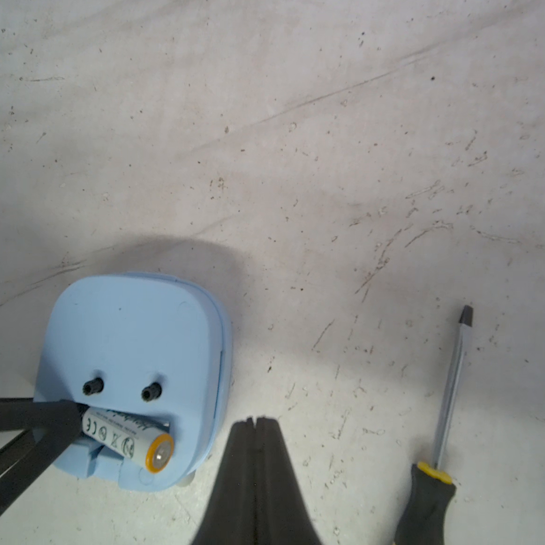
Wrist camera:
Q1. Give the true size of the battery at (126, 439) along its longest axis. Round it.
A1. Best guess, 5 cm.

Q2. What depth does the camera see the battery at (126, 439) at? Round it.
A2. Roughly 14 cm from the viewpoint.

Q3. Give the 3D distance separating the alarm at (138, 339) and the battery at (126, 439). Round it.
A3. 4 cm

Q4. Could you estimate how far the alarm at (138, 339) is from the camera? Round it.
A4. Maybe 15 cm.

